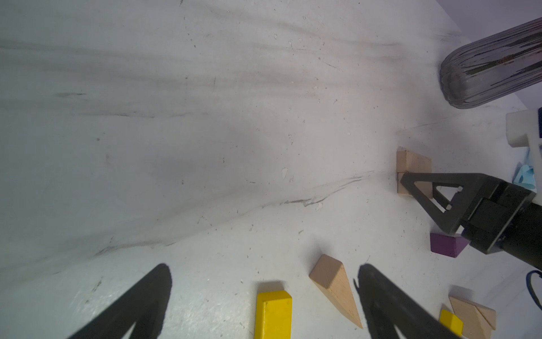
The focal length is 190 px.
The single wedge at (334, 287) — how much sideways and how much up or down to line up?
Right 6.1 centimetres, then down 8.3 centimetres.

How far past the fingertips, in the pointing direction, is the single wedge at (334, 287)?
4.6 centimetres.

